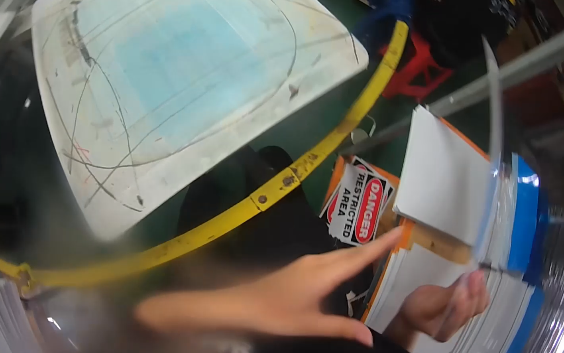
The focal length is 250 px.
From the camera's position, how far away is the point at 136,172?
328 mm

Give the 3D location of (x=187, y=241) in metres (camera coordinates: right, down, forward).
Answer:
(-0.195, 0.137, 0.474)

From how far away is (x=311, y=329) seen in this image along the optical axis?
158 mm

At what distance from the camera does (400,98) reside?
1.319 m

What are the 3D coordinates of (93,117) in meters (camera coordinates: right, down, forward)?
(-0.323, -0.105, 0.322)

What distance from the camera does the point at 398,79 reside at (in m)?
1.193

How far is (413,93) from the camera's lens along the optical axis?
1273 mm

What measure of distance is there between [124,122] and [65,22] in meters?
0.388

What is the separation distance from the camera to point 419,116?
50.2 cm

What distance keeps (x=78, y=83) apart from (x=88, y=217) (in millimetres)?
256

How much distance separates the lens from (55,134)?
30.4 centimetres

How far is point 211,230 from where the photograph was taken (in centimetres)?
48.6

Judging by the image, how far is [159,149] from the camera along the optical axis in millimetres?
337

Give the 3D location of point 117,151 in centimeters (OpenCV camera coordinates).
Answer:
(-26.0, -4.1, 32.5)
